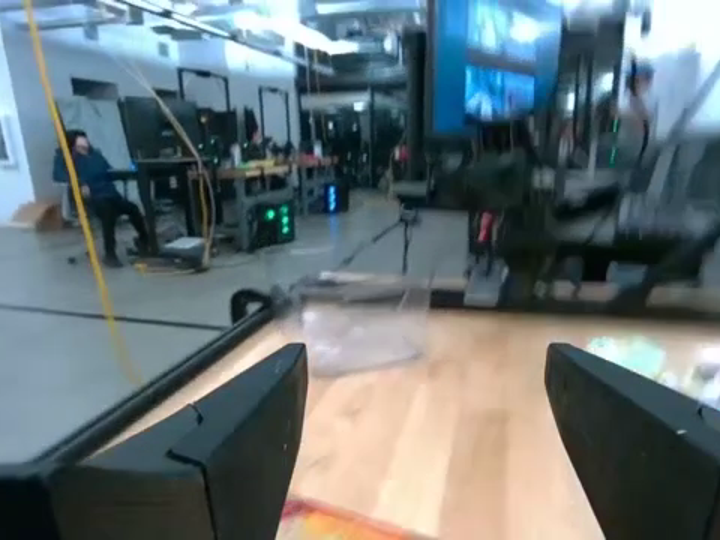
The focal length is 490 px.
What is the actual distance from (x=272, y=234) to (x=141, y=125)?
1.60 metres

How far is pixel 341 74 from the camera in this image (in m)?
5.31

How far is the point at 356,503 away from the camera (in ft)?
1.17

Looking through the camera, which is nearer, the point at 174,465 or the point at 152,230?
the point at 174,465

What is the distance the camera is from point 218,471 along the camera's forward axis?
6.2 cm

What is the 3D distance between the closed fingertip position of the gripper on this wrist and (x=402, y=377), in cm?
44.7

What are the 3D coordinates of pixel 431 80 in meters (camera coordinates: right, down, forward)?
(0.165, -0.437, 1.117)

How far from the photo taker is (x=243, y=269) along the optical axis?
4.47 metres

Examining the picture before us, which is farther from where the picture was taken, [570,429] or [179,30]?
[179,30]

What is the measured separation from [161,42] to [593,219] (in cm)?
535.0

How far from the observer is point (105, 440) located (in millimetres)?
440

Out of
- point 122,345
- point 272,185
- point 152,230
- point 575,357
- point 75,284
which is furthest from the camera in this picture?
point 272,185

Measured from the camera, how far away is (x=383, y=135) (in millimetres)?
5408

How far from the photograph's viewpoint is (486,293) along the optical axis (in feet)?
2.48

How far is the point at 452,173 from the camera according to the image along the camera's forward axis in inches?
22.34

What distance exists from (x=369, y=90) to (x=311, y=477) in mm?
5387

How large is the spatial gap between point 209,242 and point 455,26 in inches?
161.93

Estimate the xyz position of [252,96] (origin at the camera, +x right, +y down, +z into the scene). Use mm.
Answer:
(-1143, -1856, 5278)

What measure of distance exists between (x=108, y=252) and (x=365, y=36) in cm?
344.6

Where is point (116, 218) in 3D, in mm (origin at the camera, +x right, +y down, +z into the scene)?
(-2371, -503, 4836)

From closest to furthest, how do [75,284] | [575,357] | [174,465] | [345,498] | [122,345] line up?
[174,465] → [575,357] → [345,498] → [122,345] → [75,284]

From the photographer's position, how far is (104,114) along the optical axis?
500.9 centimetres

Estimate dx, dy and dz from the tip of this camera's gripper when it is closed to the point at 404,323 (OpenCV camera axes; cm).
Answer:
(4.0, 4.5, 48.6)

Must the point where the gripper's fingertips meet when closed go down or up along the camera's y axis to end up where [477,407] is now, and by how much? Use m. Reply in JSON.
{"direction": "down", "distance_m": 0.116}

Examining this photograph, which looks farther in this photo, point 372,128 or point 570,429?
point 372,128

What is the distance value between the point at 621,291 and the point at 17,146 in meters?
6.80

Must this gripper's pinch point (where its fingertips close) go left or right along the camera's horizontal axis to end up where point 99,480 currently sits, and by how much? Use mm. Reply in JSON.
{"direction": "left", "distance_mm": 37}
